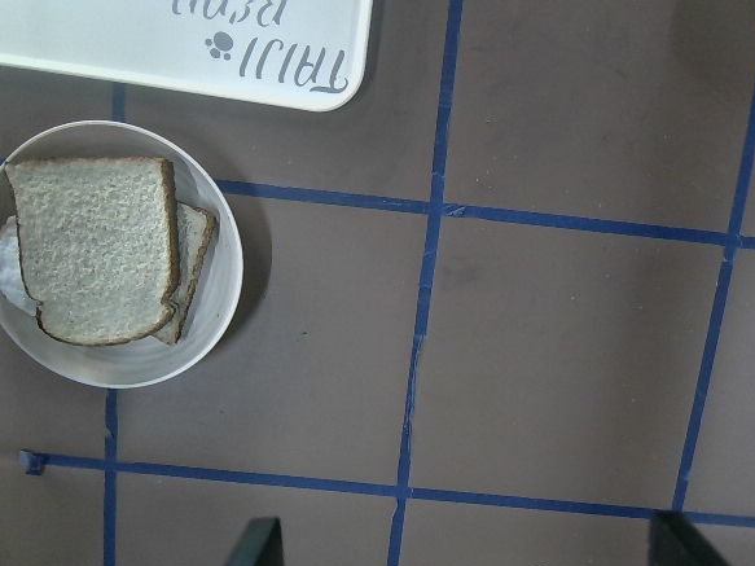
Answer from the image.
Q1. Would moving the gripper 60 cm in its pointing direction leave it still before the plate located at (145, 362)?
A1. no

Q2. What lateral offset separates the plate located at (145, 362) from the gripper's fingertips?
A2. 225 mm left, approximately.

